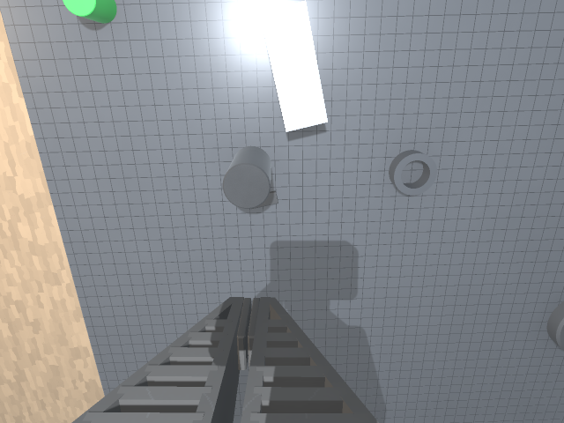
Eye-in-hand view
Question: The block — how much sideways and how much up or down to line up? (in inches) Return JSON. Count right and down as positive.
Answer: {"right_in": 0.8, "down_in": -3.5}

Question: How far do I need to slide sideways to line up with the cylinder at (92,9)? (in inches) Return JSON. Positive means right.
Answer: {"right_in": -6.1}

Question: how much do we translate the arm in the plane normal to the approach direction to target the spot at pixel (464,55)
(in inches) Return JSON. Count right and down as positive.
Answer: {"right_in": 7.7, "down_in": -4.1}

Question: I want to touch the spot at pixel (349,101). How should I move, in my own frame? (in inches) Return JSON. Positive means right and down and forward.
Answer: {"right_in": 3.2, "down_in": -2.3, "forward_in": 11.7}

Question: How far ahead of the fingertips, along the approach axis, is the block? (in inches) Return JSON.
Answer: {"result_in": 9.2}

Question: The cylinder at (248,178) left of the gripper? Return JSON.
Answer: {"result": true}

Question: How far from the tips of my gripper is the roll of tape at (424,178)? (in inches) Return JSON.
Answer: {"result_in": 13.3}

